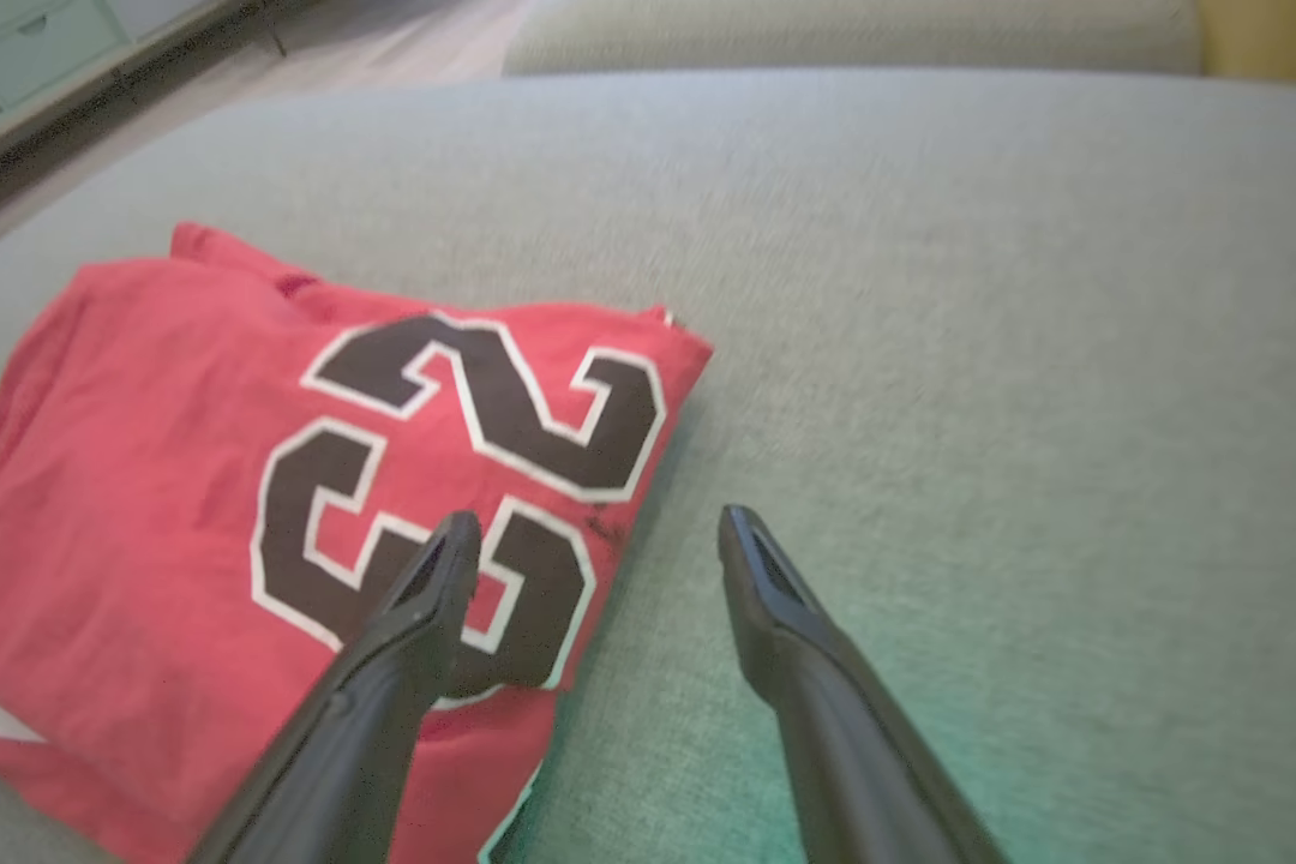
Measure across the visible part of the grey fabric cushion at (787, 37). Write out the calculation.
Actual size ≈ 53.1 cm
Edge pixels: (516, 37), (1199, 37)
Apparent size = 1199 − 516 = 683 px
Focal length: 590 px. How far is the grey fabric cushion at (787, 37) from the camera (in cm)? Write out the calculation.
Distance from the camera = focal length × actual size / apparent size = 590 × 53.1 / 683 = 45.9 cm
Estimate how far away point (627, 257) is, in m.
0.209
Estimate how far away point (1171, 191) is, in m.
0.182
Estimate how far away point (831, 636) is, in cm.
8.0
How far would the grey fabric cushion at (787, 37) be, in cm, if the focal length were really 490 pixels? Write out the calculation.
Distance from the camera = focal length × actual size / apparent size = 490 × 53.1 / 683 = 38.1 cm
